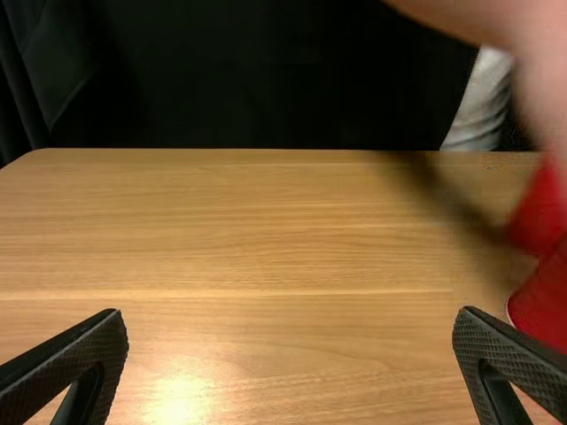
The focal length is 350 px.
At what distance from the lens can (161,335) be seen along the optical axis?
0.889 feet

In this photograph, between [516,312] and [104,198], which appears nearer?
[516,312]

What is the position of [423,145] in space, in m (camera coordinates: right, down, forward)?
(0.267, -0.128, 0.674)

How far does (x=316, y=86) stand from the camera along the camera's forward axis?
2.063ft

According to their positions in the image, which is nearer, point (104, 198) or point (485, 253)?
point (485, 253)

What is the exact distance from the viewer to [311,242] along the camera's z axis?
0.382 meters

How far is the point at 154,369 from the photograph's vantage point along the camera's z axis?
245 millimetres

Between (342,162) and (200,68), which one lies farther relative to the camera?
(200,68)

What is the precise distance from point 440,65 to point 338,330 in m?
0.530

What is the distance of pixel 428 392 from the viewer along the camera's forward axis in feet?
0.773

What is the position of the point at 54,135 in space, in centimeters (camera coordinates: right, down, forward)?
(-45.1, -14.6, 66.7)

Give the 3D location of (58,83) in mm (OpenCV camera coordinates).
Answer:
(-411, -229, 617)

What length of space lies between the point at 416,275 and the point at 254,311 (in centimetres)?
16.2

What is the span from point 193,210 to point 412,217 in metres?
0.273

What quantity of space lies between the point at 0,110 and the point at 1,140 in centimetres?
5.5

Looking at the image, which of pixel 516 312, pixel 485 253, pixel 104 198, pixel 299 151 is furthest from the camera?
pixel 299 151

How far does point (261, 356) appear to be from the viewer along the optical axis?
0.845 ft

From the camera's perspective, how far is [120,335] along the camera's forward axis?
80 mm

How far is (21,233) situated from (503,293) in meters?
0.505

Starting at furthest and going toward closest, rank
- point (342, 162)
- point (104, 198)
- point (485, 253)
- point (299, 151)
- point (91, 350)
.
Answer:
point (299, 151)
point (342, 162)
point (104, 198)
point (485, 253)
point (91, 350)

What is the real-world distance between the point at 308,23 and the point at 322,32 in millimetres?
28

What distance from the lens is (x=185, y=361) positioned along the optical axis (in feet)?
0.825

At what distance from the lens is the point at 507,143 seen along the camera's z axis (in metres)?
0.679
